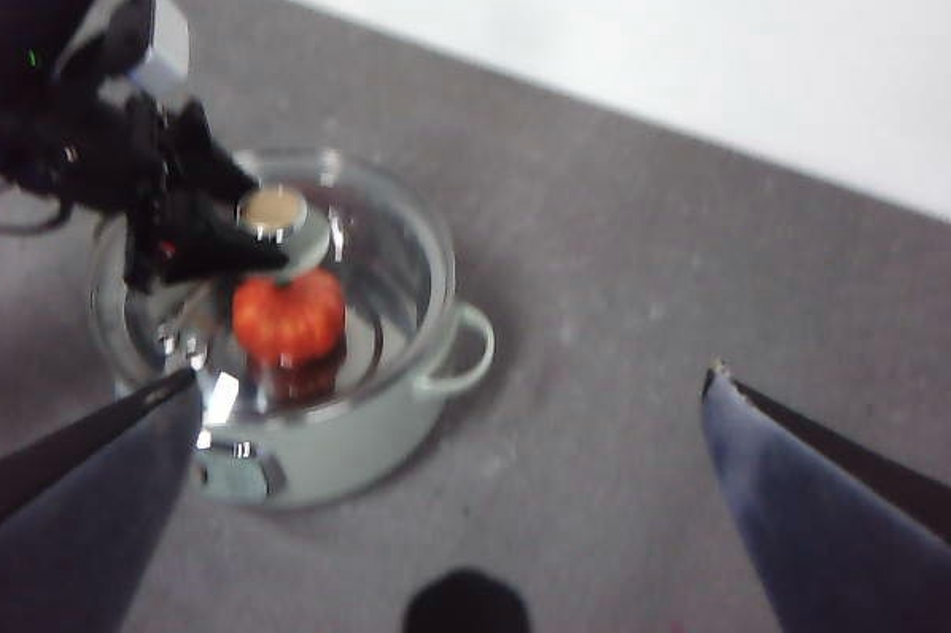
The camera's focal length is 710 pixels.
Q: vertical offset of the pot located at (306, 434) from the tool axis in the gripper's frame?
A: down: 18.5 cm
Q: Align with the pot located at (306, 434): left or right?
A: left
